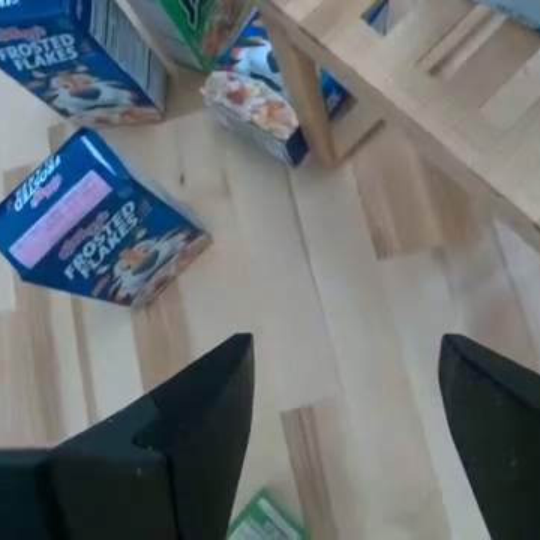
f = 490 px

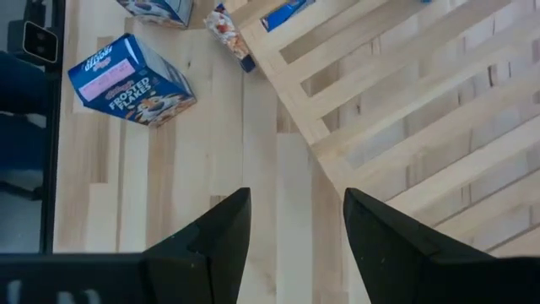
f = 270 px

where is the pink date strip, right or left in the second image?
left
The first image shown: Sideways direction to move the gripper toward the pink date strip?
left
